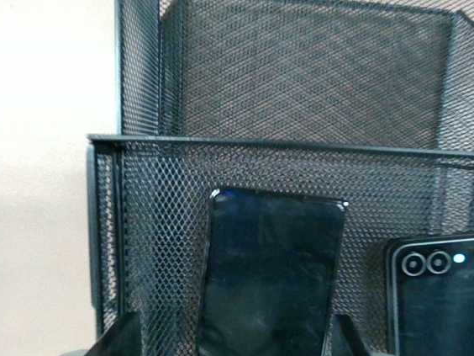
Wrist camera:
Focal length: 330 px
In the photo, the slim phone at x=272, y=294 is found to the right of the gripper.
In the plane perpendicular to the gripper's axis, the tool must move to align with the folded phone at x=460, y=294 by 12 cm right and 1 cm up.
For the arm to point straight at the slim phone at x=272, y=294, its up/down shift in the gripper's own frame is 1 cm up.
